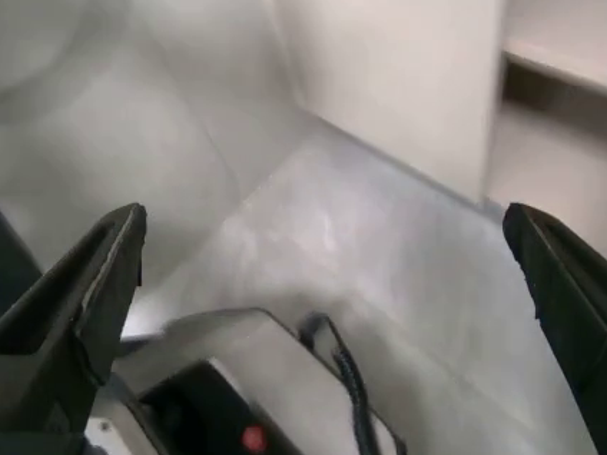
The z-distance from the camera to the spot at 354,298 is 87 cm.
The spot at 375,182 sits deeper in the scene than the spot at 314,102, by 14 cm.
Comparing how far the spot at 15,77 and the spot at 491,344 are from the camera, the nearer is the spot at 15,77.
